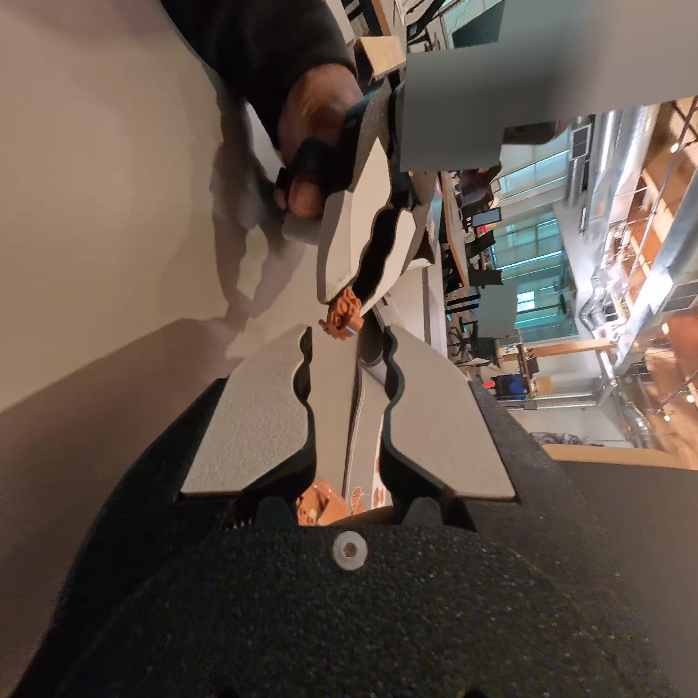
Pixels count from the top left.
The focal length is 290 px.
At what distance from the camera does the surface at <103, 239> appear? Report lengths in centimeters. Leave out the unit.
13.7
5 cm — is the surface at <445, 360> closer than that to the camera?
no
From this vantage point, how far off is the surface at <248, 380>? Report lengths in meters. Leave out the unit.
0.092
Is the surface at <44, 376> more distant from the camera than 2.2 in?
yes
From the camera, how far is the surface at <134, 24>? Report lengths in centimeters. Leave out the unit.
16.9
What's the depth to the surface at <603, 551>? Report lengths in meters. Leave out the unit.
0.054
